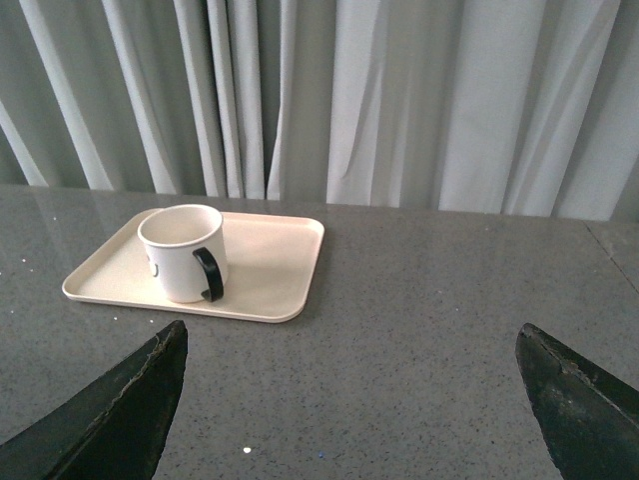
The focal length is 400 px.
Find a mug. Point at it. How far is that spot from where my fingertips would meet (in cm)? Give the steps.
Where the fingertips would meet: pixel (351, 334), depth ≈ 10.0 cm
Mug: pixel (181, 235), depth ≈ 50.3 cm
Ahead = object depth − fingertip depth = 50.3 − 10.0 = 40.3 cm
Right of the fingertips ≈ -18.3 cm
Down from the fingertips ≈ -3.4 cm
Straight-line distance = √(ahead² + right² + down²) = √(40.3² + (-18.3)² + (-3.4)²) = 44.4 cm
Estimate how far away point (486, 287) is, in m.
0.500
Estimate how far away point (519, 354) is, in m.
0.100
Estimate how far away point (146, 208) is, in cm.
69.7
